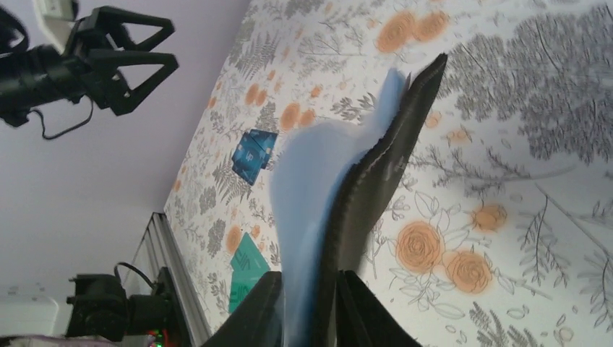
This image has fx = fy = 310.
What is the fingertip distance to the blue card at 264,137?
About 38.7 cm from the blue card at 264,137.

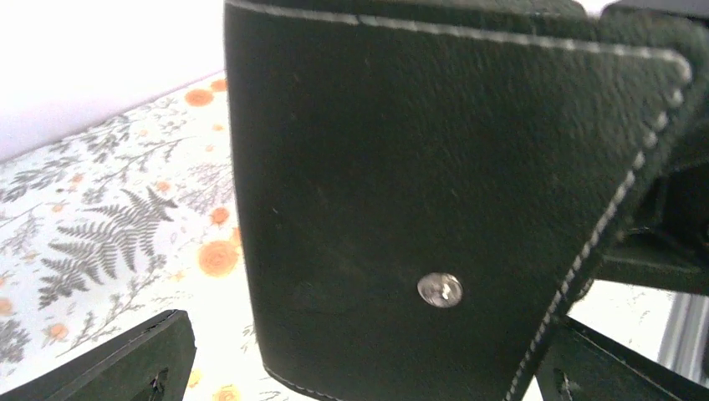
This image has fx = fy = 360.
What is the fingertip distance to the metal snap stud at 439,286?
About 2.9 cm from the metal snap stud at 439,286.

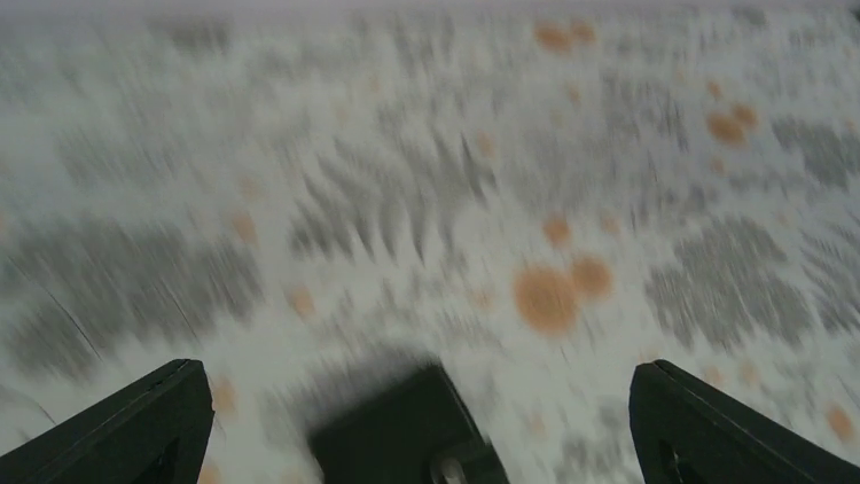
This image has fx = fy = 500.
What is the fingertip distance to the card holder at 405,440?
About 16.0 cm from the card holder at 405,440.

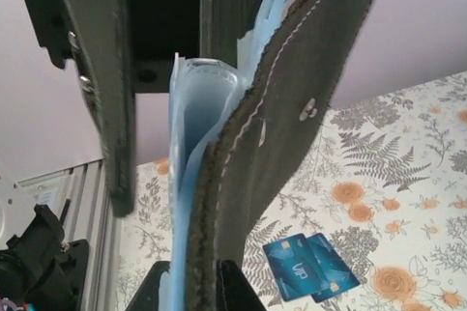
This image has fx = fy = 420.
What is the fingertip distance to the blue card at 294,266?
About 42.9 cm from the blue card at 294,266.

